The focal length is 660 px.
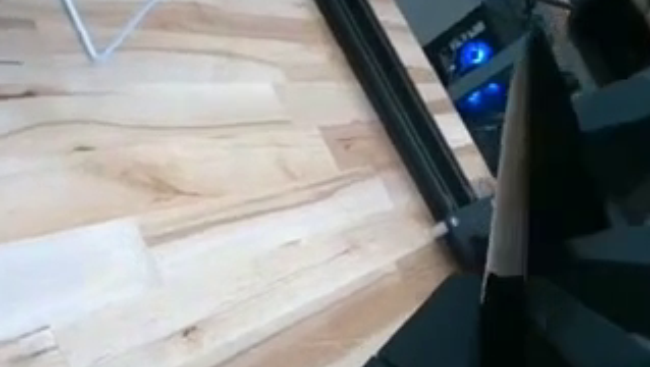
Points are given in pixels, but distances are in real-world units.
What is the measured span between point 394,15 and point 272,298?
49.7cm

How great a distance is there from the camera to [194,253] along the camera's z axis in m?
0.424

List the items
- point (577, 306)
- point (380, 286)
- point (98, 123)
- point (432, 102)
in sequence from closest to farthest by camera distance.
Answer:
point (577, 306) → point (98, 123) → point (380, 286) → point (432, 102)

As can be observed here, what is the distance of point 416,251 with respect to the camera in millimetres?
603

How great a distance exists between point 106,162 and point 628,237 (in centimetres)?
36.0

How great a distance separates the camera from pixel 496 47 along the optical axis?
8.453 feet

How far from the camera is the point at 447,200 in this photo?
66.1 centimetres

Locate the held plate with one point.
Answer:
(498, 206)

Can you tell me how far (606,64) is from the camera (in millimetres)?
161

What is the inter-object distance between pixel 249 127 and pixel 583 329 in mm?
461

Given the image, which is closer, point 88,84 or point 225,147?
point 88,84

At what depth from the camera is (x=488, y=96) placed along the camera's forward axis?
2.087 meters

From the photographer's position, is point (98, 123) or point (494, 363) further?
point (98, 123)

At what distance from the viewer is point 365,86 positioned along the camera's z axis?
0.691 metres

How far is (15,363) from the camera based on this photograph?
0.321 metres

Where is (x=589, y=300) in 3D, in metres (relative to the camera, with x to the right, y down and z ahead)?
(0.043, 0.019, 0.101)

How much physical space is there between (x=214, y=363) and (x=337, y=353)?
0.339 feet

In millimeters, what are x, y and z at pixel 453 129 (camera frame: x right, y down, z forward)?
(159, -66, 800)
